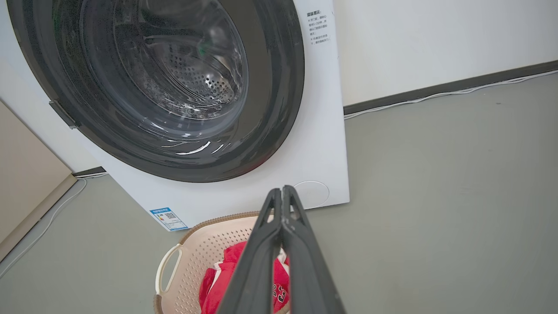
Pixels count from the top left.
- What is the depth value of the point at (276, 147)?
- 478 millimetres
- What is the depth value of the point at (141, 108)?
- 474 millimetres
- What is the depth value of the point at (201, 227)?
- 554 millimetres
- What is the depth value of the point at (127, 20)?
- 382 millimetres
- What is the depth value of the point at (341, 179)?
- 608 millimetres
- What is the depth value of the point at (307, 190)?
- 623 millimetres
